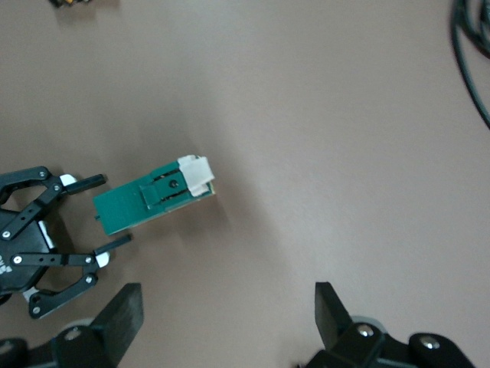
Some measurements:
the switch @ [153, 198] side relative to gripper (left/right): Left
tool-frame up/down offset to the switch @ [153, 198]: Up: 0.030 m
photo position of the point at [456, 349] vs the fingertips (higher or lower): Lower
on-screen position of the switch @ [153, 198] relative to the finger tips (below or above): Above
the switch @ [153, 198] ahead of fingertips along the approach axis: 0.145 m
